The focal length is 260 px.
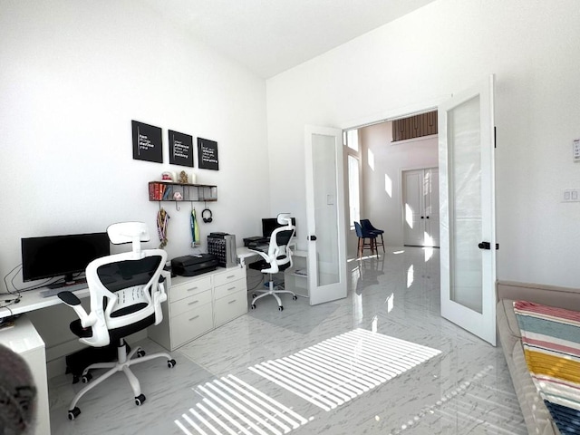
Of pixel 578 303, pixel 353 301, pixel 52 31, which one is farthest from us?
pixel 353 301

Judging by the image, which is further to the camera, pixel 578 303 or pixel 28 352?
pixel 578 303

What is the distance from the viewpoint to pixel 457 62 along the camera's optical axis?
9.23 feet

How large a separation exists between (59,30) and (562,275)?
4967 mm

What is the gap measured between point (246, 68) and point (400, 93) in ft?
7.93

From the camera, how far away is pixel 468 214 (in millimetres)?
2668

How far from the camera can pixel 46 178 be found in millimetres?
2186

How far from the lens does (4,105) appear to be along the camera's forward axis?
6.55 ft

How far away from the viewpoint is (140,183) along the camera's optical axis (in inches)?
111

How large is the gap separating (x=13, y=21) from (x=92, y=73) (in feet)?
1.81

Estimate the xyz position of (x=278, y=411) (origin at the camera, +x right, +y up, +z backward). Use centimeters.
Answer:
(-7, -127, -171)

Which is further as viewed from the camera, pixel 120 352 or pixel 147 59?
pixel 147 59

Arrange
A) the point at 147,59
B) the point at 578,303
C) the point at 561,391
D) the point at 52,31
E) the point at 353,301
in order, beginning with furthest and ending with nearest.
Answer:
the point at 353,301 > the point at 147,59 > the point at 52,31 > the point at 578,303 > the point at 561,391

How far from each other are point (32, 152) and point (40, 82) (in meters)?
0.59

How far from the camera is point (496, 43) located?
258cm

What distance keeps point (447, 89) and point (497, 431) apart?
3030 mm

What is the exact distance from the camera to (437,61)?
2.94 meters

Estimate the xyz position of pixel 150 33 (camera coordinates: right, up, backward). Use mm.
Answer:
(-1559, 2057, -2943)

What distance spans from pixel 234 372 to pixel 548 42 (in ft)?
13.0

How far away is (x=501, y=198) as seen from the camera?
265cm

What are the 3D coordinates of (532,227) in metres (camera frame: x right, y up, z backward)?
(2.31, -0.10, -2.51)

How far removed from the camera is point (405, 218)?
777cm

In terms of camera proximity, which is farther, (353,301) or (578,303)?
(353,301)
